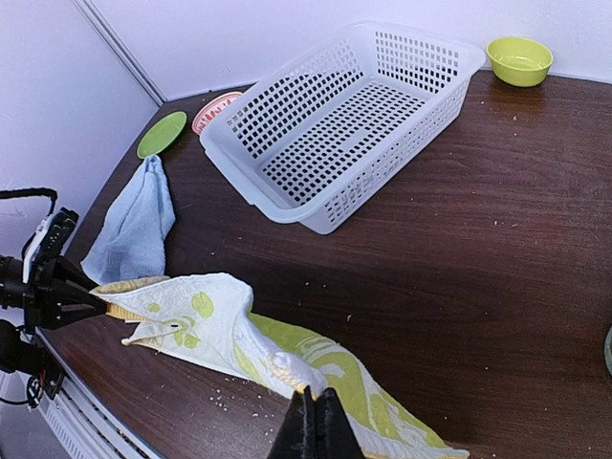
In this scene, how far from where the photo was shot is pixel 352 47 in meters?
0.495

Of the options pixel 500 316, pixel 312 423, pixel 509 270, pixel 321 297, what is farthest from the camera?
pixel 321 297

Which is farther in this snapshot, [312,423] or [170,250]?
[170,250]

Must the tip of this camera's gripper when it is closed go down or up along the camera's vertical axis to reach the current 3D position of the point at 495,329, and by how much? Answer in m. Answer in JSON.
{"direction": "down", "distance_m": 0.045}

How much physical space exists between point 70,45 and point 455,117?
0.915 m

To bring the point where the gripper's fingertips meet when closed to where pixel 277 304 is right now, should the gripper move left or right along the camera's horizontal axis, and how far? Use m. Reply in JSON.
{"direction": "left", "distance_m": 0.041}

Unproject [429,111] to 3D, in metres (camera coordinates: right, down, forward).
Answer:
(0.125, -0.122, 0.310)

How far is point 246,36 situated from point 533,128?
586mm

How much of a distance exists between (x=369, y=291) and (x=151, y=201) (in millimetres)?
414

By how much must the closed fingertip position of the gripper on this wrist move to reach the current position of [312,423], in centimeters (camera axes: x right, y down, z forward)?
(-0.1, -0.5, -2.0)

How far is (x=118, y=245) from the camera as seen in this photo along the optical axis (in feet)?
1.556

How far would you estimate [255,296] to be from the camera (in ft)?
1.275

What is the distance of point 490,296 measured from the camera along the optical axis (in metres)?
0.290

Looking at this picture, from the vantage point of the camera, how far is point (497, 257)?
30.7 centimetres

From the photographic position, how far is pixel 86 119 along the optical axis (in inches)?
27.26

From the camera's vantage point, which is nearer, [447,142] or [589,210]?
[589,210]

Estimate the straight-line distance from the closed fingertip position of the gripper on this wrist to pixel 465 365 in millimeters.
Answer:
238

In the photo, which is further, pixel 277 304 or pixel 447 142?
pixel 447 142

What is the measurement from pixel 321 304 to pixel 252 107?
30.7cm

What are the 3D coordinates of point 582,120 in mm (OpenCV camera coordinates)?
(404, -158, 345)

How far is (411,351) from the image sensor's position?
0.292 metres

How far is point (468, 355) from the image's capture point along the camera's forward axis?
26.9 centimetres

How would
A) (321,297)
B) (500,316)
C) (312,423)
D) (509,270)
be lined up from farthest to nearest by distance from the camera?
(321,297), (509,270), (500,316), (312,423)

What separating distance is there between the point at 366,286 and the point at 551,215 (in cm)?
23.4

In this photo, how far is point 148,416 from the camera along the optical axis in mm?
344

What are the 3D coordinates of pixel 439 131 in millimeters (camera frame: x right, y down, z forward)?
(177, -132, 410)

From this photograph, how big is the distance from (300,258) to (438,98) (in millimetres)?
247
